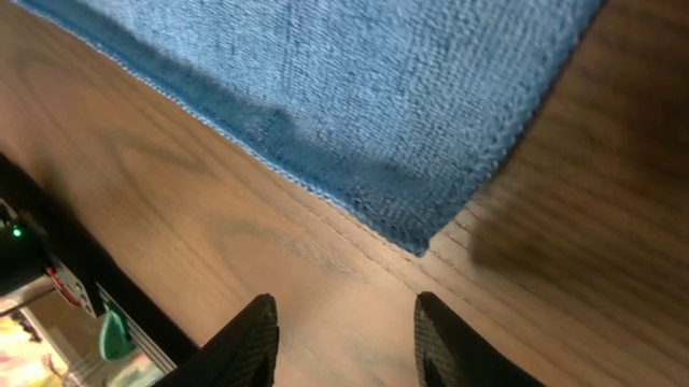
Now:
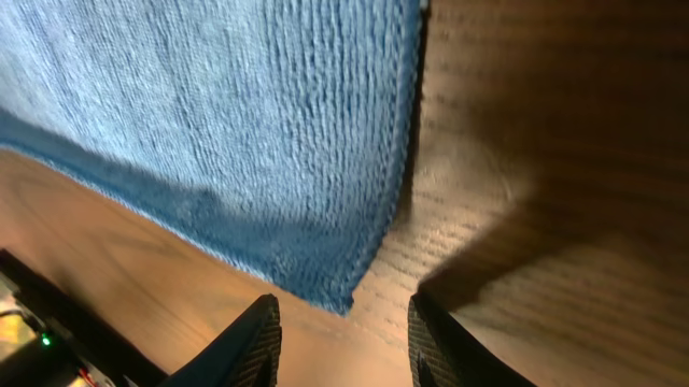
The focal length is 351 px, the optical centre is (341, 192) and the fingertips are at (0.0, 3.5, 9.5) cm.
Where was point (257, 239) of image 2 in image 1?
[335, 169]
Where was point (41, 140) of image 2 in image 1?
[85, 18]
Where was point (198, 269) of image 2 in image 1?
[227, 191]
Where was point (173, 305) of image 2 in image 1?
[178, 222]
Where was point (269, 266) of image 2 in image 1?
[352, 197]
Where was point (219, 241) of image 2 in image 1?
[292, 163]
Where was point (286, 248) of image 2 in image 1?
[371, 184]
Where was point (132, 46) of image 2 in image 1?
out of view
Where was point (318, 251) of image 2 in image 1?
[405, 192]
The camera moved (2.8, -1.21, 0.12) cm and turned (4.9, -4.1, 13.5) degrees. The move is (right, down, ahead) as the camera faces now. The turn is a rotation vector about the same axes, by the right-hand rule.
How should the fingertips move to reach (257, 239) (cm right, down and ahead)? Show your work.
In image 1: (335, 169)
Lens distortion: small
With the camera's turn undone = (335, 169) rotated by (-4.9, 4.1, -13.5) degrees = (358, 198)
Disparity in x = 358 - 257 = 101 px
Pixels from centre = 358 - 341 = 17 px
Depth = (focal length * move right - pixels from centre * move ahead) / disparity = (351 * 2.8 - 17 * 0.12) / 101 = (982.8 - 2.04) / 101 = 980.76 / 101 = 9.7 cm
Right of the camera = (x - centre x) * depth / focal length = (257 - 341) * 9.7 / 351 = -2.3 cm
Down from the camera = (y - centre y) * depth / focal length = (239 - 192) * 9.7 / 351 = 1.3 cm
Offset = (right, down, depth) - fingertips = (-2.3, 1.3, 9.7) - (0.0, 3.5, 9.5) = (-2.3, -2.2, 0.2) cm
Would closing now pinch that exact spot? no
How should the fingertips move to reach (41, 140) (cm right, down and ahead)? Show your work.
In image 1: (85, 18)
Lens distortion: small
With the camera's turn undone = (85, 18) rotated by (-4.9, 4.1, -13.5) degrees = (101, 117)
Disparity in x = 101 - 41 = 60 px
Pixels from centre = 101 - 341 = -240 px
Depth = (focal length * move right - pixels from centre * move ahead) / disparity = (351 * 2.8 - (-240) * 0.12) / 60 = (982.8 - (-28.8)) / 60 = 1011.6 / 60 = 16.9 cm
Right of the camera ≈ -14.7 cm
Down from the camera ≈ -2.5 cm
Offset = (right, down, depth) - fingertips = (-14.7, -2.5, 16.9) - (0.0, 3.5, 9.5) = (-14.7, -6.0, 7.4) cm
Would closing now pinch that exact spot? no
